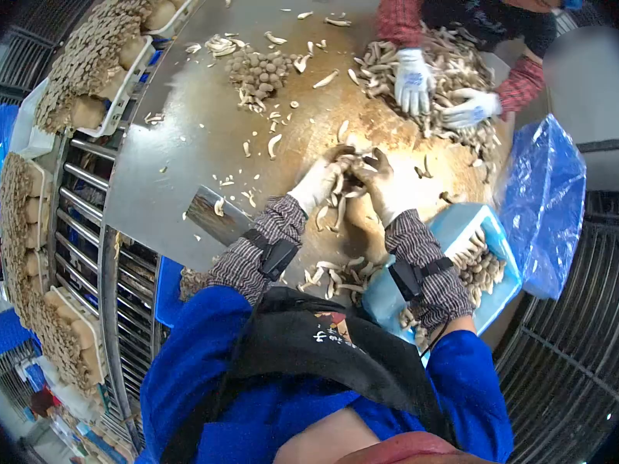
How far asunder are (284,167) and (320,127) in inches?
5.73

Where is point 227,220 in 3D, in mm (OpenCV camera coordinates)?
(-219, -30, 607)

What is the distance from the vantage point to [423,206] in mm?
613

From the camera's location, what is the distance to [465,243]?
50.5 cm

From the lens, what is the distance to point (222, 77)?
564 millimetres

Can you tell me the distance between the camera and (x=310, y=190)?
0.449 metres

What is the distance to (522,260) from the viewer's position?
0.486m

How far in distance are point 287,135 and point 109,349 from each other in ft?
4.119

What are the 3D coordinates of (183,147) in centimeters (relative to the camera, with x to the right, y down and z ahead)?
(-36.4, -24.7, 58.6)

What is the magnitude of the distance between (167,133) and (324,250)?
1.928ft

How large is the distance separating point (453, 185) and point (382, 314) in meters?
0.430

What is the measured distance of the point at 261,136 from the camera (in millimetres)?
587

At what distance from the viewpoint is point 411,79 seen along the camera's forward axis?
460mm

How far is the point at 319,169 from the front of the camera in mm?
453

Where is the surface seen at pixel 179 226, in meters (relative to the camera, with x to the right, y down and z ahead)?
(-0.379, -0.015, 0.617)

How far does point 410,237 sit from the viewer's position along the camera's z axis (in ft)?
1.304
